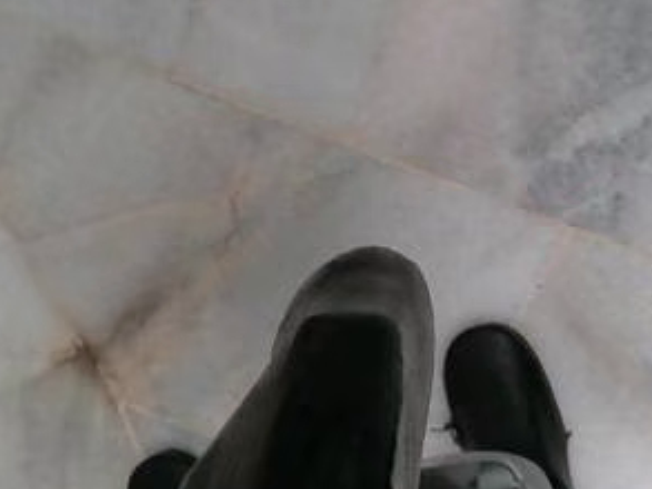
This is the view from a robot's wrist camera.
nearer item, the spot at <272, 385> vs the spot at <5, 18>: the spot at <272, 385>
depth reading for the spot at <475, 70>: 64 centimetres
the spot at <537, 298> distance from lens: 63 centimetres
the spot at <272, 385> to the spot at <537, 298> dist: 58 centimetres
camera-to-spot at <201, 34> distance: 69 centimetres
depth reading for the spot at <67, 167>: 71 centimetres
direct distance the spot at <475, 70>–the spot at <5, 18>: 37 centimetres
